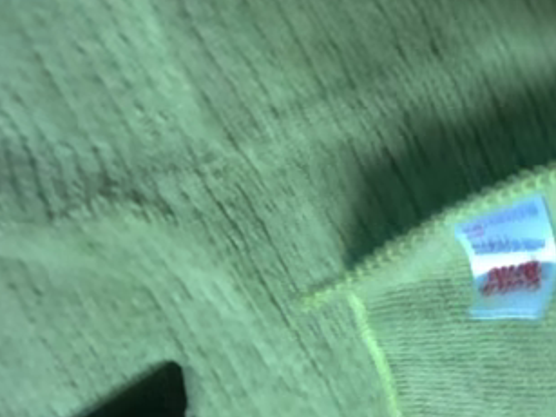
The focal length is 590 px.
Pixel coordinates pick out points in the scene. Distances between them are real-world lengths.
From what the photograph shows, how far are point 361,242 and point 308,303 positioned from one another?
0.090 feet

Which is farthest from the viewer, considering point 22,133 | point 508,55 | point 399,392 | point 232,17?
point 22,133

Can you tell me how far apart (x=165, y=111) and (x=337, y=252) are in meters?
0.060

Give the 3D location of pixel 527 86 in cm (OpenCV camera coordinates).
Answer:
(5.5, -2.7, 12.3)

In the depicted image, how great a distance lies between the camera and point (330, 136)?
0.489 ft

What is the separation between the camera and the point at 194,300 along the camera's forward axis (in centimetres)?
19.0

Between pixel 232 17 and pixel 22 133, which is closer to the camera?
pixel 232 17

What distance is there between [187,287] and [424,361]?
76mm

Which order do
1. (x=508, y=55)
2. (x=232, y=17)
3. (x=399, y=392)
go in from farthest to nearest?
(x=399, y=392)
(x=232, y=17)
(x=508, y=55)

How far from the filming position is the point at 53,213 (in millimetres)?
200

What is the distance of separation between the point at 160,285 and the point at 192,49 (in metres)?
0.076

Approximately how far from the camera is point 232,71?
15.3 centimetres

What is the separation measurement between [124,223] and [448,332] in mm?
102

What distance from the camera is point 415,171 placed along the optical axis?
14.3 centimetres

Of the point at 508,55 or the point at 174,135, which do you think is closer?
the point at 508,55

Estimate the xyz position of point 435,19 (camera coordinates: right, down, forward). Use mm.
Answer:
(35, -43, 127)

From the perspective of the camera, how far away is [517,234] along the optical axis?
135 mm

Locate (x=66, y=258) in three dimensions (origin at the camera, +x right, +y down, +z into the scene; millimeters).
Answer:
(-67, 16, 206)

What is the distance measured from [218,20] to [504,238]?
0.291ft

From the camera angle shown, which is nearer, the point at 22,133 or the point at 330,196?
the point at 330,196

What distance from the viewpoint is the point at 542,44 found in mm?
118

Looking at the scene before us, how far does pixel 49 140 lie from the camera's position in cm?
18.9

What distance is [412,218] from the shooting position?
5.80 inches
